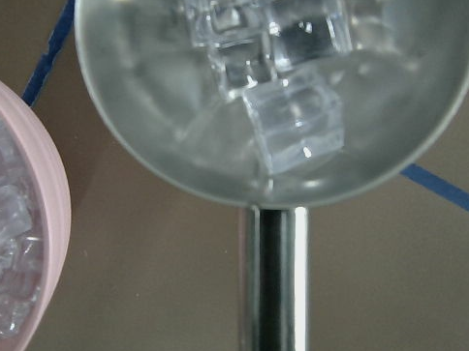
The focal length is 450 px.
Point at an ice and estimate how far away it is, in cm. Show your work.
Position in the image: (281, 119)
Edges: (255, 133), (342, 104)
Apparent span = sqrt((342 - 255)^2 + (133 - 104)^2) = 92 px
Physical span: about 3.1 cm
Distance from the camera = focal length * physical span / apparent span = 450 * 3.1 / 92 = 15.2 cm
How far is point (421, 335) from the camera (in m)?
0.298
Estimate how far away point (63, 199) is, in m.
0.227
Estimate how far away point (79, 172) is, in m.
0.300
